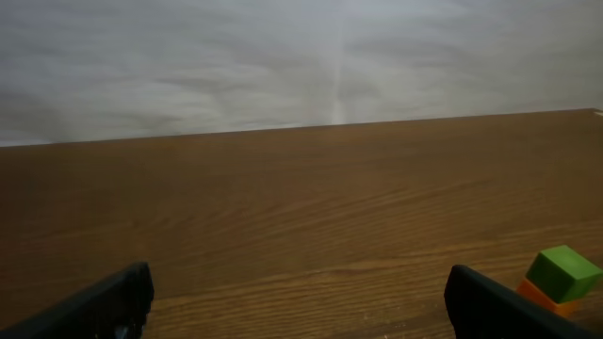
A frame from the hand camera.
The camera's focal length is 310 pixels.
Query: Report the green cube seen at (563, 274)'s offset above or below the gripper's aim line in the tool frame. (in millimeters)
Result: down 83
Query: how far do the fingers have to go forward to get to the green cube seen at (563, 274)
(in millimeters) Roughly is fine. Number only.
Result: 96
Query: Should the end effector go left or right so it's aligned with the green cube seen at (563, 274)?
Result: right
